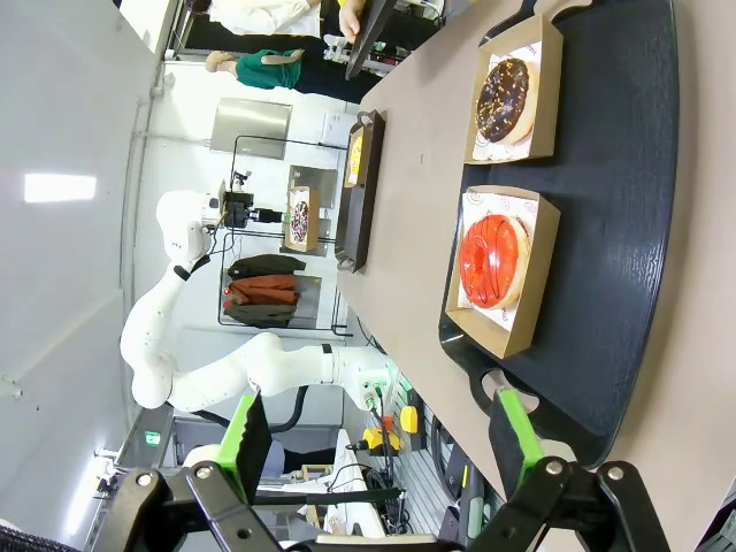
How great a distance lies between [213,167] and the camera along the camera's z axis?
413.4 cm

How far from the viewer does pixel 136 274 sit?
4102 mm

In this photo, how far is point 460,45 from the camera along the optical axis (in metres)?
0.545

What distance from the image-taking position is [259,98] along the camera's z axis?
13.524 feet

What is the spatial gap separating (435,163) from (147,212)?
14.040ft

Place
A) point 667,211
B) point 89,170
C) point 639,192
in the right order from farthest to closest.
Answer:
point 89,170, point 639,192, point 667,211

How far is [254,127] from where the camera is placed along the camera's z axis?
4.161 m

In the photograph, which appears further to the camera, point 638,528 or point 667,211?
point 667,211

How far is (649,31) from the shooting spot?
220 millimetres

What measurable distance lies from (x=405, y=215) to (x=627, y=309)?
51.0 centimetres

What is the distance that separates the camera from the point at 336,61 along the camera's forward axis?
286.5 centimetres

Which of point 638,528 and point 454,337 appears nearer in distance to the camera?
point 638,528

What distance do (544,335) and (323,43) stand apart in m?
3.284

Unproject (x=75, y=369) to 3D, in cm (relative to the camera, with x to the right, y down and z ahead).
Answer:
(-236.6, 67.7, 272.3)

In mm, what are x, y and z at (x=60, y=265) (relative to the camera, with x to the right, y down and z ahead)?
(-2241, -150, 2439)

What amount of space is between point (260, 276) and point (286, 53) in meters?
2.317

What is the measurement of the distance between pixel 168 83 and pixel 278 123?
1.384 metres

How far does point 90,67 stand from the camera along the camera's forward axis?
2288mm

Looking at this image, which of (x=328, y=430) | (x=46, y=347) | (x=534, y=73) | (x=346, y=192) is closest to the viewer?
(x=534, y=73)

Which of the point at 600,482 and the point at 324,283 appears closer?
the point at 600,482

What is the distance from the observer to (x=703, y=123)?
0.190m

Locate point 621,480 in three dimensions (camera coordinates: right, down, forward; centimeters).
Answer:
(6.2, 4.8, 8.1)

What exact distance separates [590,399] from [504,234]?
0.165 m
